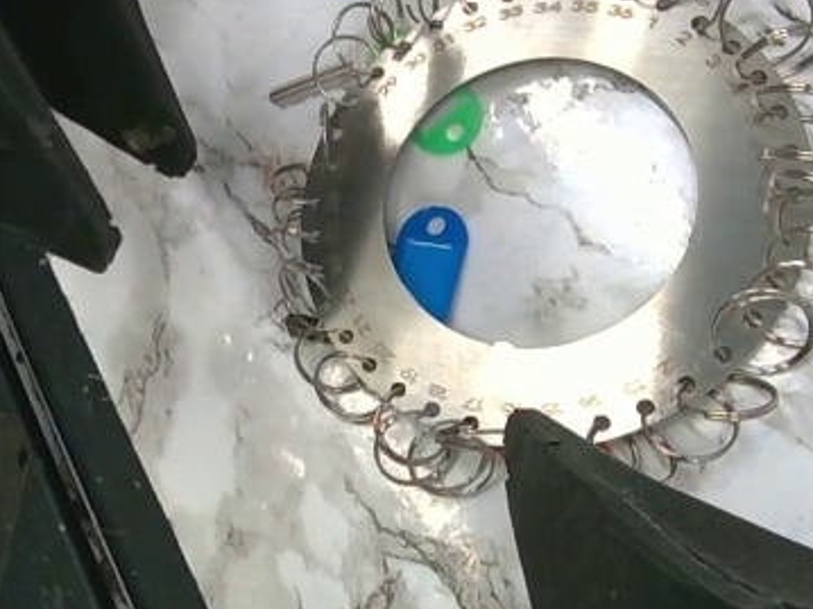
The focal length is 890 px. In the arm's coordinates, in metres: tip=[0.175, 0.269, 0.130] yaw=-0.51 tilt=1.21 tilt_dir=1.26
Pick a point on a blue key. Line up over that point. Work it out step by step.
Blue key: at (431, 247)
Spot straight below the gripper: (461, 489)
Gap right in the picture: about -0.003 m
Gap up in the picture: about 0.071 m
Picture right, in the arm's axes = (cos(yaw), sin(yaw)) = (cos(-0.51), sin(-0.51)) = (0.873, -0.488)
Picture up, in the arm's axes = (-sin(yaw), cos(yaw)) = (0.488, 0.873)
Move = gap right * picture right + gap up * picture up = -0.003 * (0.873, -0.488) + 0.071 * (0.488, 0.873) = (0.032, 0.063) m
Target = tip + move = (0.175, 0.269) + (0.032, 0.063) = (0.207, 0.332) m
Distance to move = sqrt(0.032^2 + 0.063^2) = 0.071 m
Lined up to begin with (within 0.02 m)? 0.071 >= 0.02, so no
